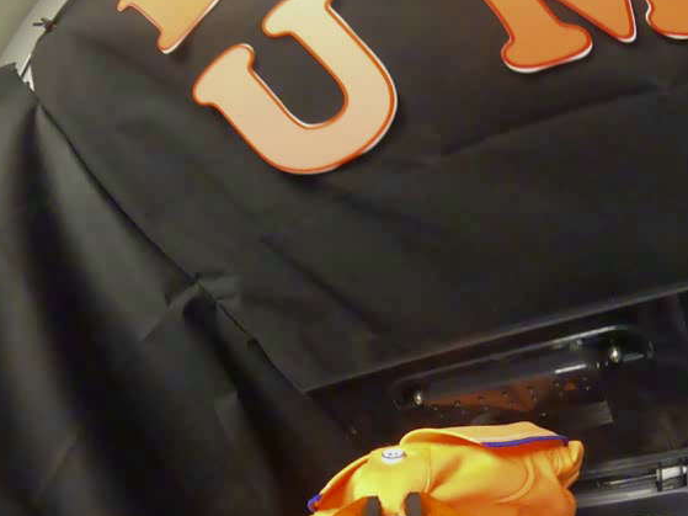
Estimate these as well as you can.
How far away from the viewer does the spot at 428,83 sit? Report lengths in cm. The camera is 47.3 cm from the spot at 428,83.
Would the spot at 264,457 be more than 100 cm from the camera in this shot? no
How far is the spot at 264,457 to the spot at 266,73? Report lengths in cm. Around 79.7 cm.
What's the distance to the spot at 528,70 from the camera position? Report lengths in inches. That's 16.2 in.
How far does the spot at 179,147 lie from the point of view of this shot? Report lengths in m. Roughly 0.663 m from the viewpoint.
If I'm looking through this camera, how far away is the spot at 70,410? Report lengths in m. The spot at 70,410 sits about 0.468 m away.
